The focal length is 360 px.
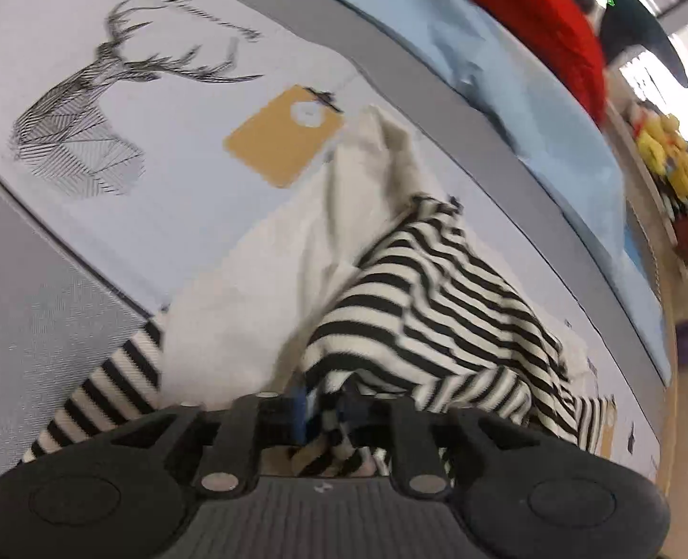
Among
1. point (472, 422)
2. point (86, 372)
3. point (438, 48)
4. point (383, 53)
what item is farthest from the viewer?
point (438, 48)

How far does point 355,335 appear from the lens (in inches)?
6.87

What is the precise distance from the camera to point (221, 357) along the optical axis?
0.596ft

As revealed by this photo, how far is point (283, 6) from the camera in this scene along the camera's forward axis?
1.036 ft

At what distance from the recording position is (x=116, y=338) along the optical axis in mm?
155

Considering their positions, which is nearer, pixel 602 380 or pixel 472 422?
pixel 472 422

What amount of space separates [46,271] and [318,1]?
0.439 m

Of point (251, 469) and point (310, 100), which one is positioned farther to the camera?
point (310, 100)

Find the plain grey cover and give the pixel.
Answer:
[18,309]

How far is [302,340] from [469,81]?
0.458 metres

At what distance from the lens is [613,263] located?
1.732 ft

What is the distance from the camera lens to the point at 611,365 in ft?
1.523

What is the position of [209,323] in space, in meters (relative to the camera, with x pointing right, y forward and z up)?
(-0.074, 0.184, -0.024)

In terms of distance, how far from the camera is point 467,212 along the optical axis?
0.347 metres

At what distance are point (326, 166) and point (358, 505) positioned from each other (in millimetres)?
247

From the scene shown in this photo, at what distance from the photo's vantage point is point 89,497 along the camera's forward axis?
0.043m

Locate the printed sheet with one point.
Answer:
(156, 214)

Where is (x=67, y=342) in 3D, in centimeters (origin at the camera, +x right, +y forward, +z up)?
(-14.3, 14.0, -3.1)

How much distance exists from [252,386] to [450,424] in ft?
0.420
